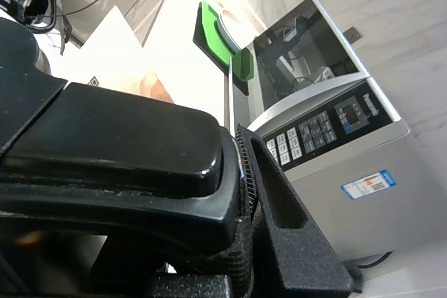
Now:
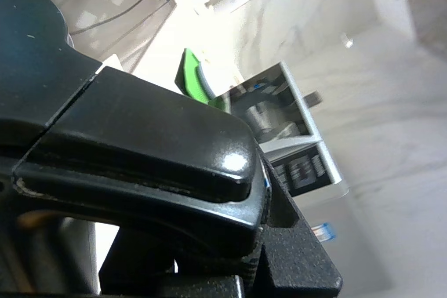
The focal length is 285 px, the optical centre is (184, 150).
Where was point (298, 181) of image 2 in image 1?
[347, 126]
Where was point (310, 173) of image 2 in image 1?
[360, 116]
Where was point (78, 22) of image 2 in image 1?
out of view
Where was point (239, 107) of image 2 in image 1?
[266, 59]
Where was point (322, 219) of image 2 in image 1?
[379, 166]
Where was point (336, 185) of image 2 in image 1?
[396, 124]
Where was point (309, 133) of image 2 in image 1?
[355, 70]
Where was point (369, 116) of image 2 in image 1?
[423, 43]
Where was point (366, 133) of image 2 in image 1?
[421, 63]
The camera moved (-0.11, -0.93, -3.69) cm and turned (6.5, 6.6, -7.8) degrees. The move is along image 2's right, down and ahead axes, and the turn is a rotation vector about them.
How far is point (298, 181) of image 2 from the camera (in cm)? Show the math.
In image 1: (347, 126)
Lens distortion: small
With the camera's turn undone = (347, 126) rotated by (-6.5, -6.6, 7.8) degrees = (306, 178)
Shift in x = 306 - 298 = 8 px, too small to triangulate
Estimated depth: about 46.2 cm
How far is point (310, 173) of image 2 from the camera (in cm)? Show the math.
In image 1: (360, 116)
Lens distortion: small
With the camera's turn undone = (360, 116) rotated by (-6.5, -6.6, 7.8) degrees = (318, 170)
Shift in x = 318 - 310 = 8 px, too small to triangulate
Estimated depth: about 45.6 cm
